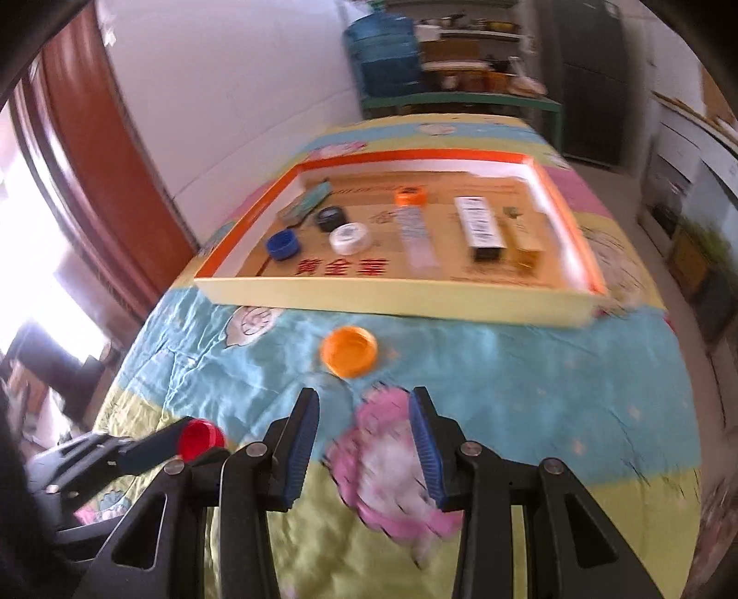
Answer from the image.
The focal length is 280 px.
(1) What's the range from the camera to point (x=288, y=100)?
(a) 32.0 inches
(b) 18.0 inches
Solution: (b)
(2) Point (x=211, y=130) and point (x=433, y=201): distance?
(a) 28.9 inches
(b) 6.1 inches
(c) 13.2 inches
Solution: (c)
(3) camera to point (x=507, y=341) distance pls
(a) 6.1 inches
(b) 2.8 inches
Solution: (a)
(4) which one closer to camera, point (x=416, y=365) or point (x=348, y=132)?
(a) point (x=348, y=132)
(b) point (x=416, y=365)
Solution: (b)
